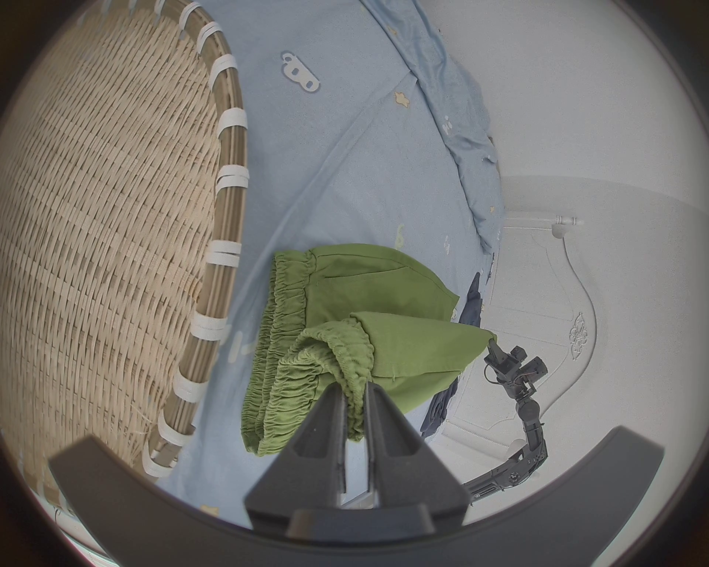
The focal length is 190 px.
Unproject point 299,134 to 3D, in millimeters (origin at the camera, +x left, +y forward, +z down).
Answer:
(48, 137, -129)

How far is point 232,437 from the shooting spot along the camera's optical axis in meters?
0.127

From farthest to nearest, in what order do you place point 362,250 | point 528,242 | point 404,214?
point 528,242 → point 404,214 → point 362,250

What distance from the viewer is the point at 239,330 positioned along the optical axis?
12.9cm

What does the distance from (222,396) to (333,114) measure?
277 millimetres

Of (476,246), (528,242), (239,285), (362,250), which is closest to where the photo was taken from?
(239,285)

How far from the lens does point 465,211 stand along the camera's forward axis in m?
0.509

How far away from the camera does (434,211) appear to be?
1.125ft

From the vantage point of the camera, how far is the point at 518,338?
771 millimetres

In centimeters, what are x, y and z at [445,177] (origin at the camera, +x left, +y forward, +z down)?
(-20.5, 37.1, -23.8)

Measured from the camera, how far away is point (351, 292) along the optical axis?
0.184 metres

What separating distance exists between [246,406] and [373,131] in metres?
0.321

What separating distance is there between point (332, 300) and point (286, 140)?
14.3 centimetres

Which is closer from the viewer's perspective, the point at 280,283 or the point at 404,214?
the point at 280,283

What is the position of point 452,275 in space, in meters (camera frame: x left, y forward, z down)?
(-0.255, 0.465, -0.023)

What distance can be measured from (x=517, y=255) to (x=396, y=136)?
1.147 meters

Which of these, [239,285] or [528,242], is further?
[528,242]

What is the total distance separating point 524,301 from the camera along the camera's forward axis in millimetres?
816

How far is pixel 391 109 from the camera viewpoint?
21.5 cm

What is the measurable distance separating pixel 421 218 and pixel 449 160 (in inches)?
9.37

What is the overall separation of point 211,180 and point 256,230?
1.83 inches

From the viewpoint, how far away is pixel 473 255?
62.4cm

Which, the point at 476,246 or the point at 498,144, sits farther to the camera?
the point at 498,144
